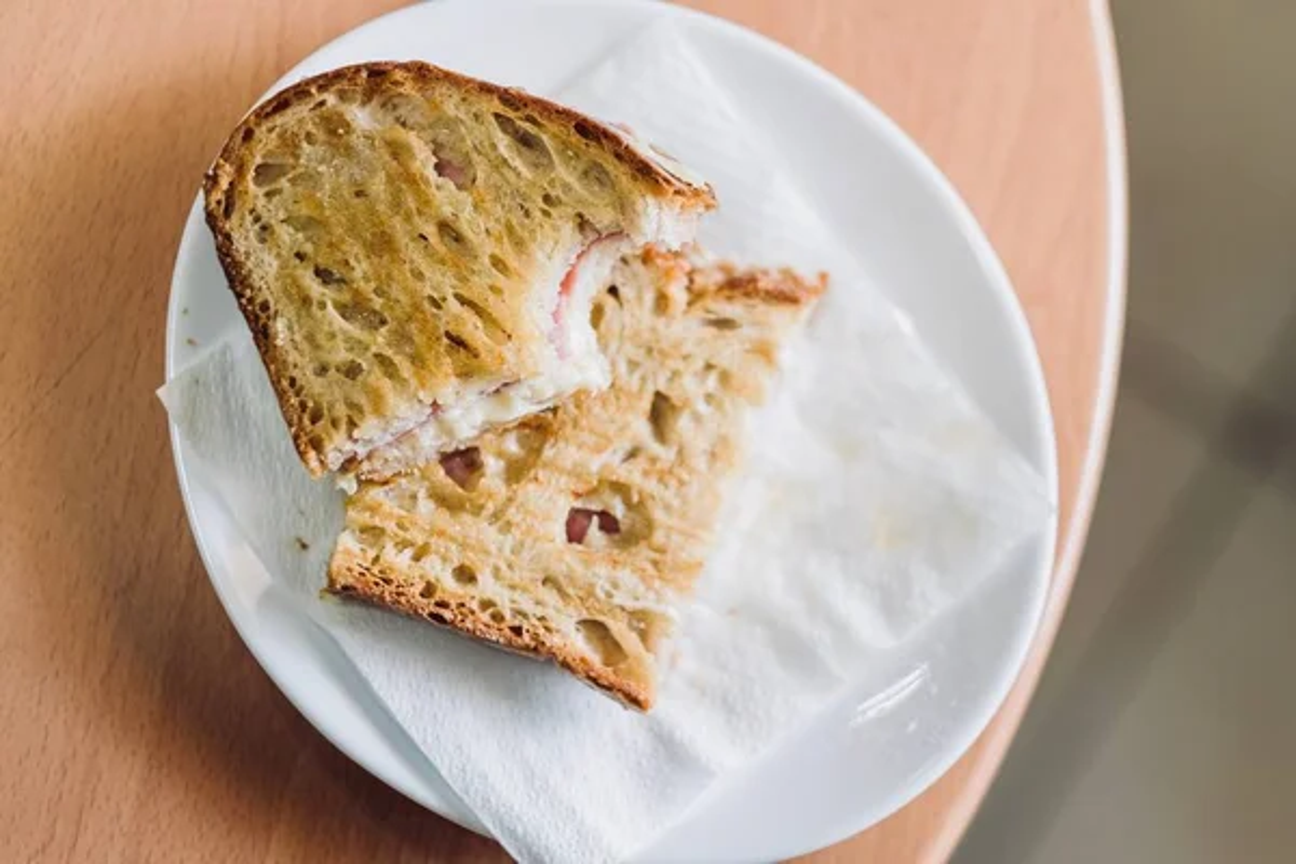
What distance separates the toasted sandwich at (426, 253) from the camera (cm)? 53.4
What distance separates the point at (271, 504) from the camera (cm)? 54.5
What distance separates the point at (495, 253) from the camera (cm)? 53.4
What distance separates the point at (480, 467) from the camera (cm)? 54.7
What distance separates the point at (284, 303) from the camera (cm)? 53.5
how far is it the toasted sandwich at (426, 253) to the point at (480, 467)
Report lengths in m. 0.054
